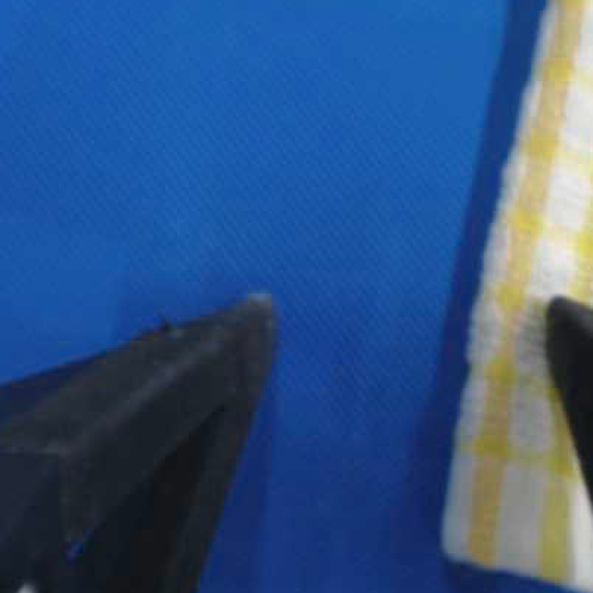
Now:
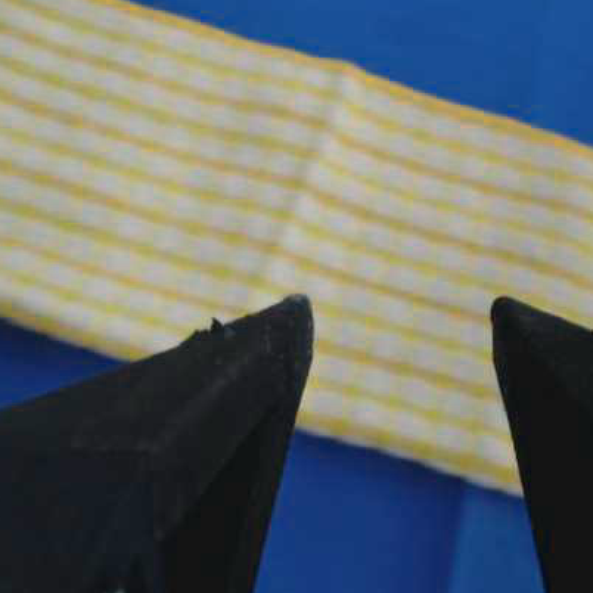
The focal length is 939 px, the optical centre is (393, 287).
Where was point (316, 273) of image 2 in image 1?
out of view
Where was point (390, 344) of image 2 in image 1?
out of view
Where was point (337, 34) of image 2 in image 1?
out of view
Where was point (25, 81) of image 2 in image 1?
out of view
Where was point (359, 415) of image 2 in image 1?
out of view
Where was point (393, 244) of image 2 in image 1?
out of view
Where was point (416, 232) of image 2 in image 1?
out of view
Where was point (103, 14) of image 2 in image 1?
out of view
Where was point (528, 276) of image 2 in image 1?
out of view
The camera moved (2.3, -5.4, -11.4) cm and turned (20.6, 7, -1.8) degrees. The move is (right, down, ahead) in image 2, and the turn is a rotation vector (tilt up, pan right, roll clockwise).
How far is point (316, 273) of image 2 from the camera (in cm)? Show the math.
In image 1: out of view, so can't triangulate
Depth by eye ~ 31.5 cm
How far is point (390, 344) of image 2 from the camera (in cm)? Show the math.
In image 1: out of view, so can't triangulate
Depth by eye ~ 30.8 cm
